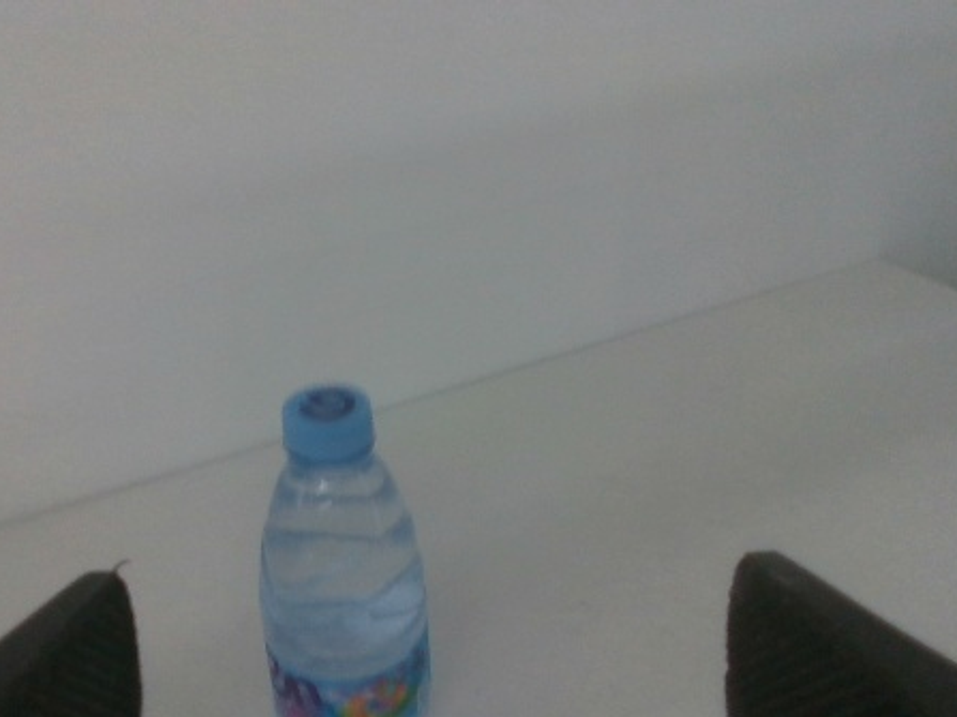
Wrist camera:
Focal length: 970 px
| gap fingertips the bottle @ <341, 587> | 23.3 cm |
